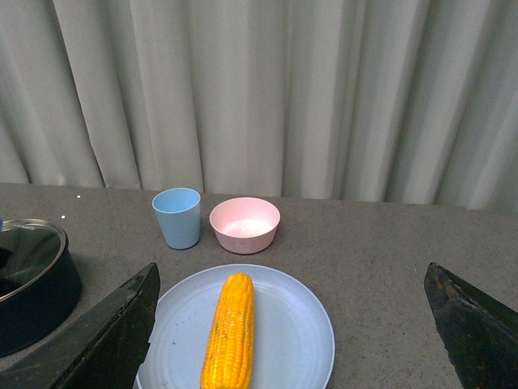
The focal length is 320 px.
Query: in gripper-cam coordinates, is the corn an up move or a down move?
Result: down
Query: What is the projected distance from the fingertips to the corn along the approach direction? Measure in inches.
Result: 4.9
